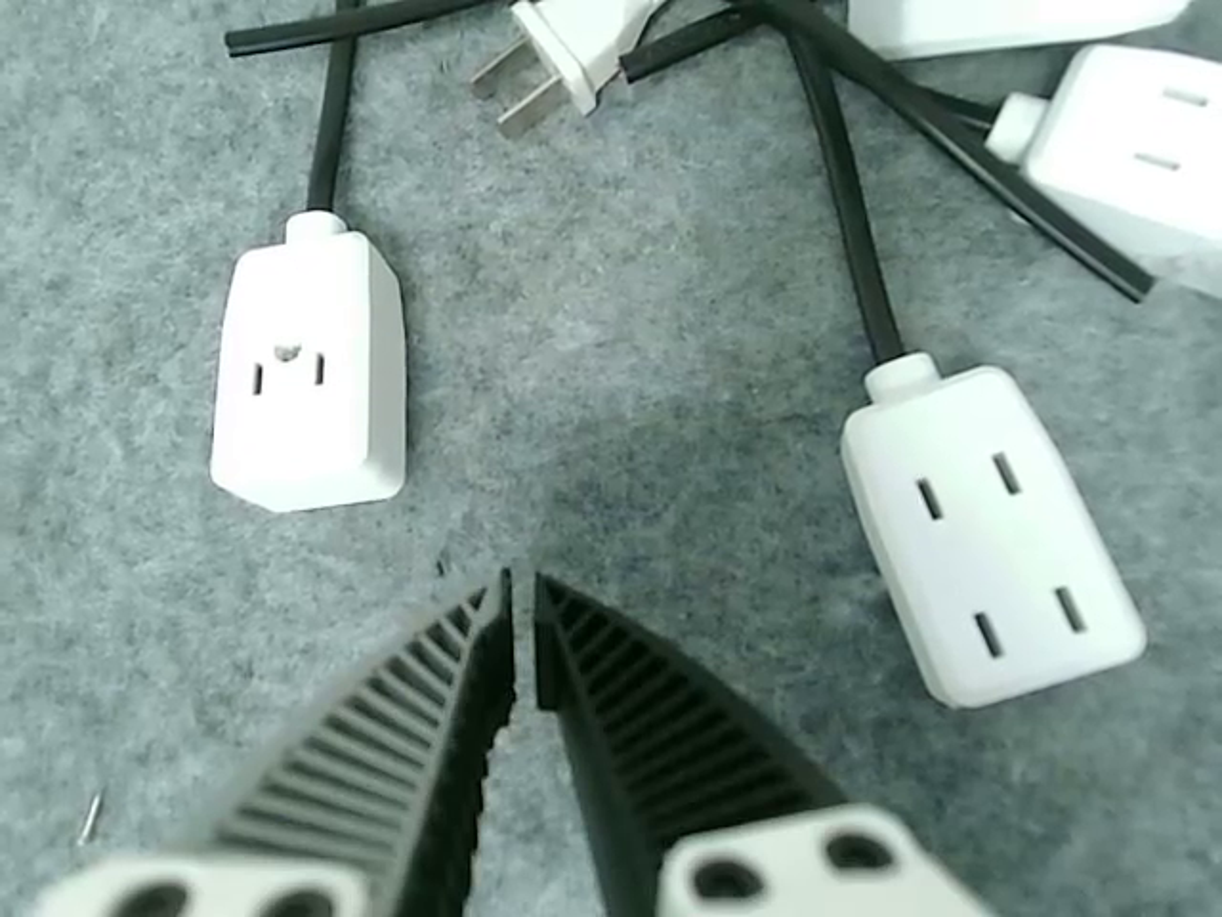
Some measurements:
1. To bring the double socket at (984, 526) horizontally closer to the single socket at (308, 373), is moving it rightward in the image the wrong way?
yes
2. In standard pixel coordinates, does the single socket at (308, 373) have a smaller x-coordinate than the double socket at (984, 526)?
yes
